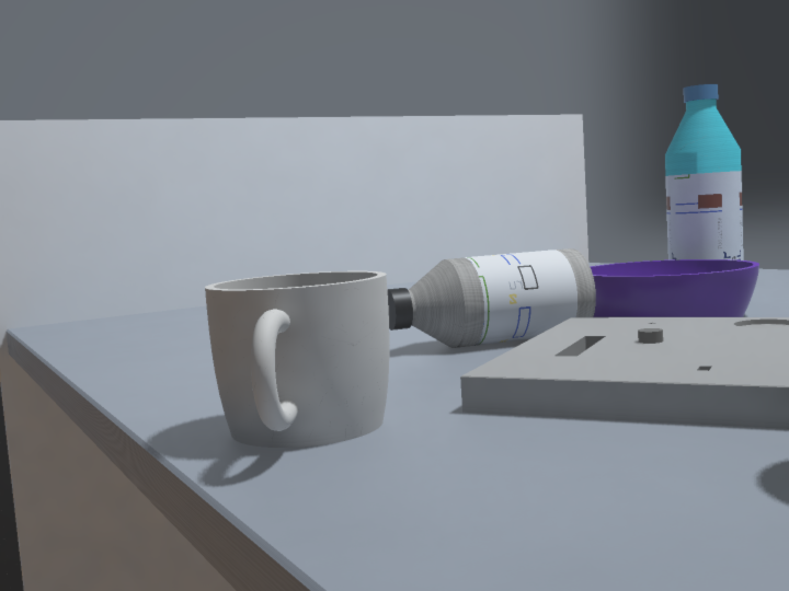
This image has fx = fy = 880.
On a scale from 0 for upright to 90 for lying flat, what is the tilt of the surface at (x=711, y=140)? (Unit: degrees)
approx. 27 deg
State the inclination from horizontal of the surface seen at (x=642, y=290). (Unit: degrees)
approx. 77 deg
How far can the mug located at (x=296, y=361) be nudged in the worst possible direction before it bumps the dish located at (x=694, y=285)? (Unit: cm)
approx. 28cm
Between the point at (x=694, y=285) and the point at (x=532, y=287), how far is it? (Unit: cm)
approx. 13cm
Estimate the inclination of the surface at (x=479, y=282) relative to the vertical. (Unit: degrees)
approx. 30 deg
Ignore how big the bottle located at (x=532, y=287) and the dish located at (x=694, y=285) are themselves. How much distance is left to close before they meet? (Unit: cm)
approx. 2cm
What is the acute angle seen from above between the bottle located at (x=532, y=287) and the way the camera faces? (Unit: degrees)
approx. 73 deg
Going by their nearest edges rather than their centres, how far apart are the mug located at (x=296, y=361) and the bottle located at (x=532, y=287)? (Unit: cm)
approx. 15cm
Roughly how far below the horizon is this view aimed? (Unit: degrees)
approx. 6 deg
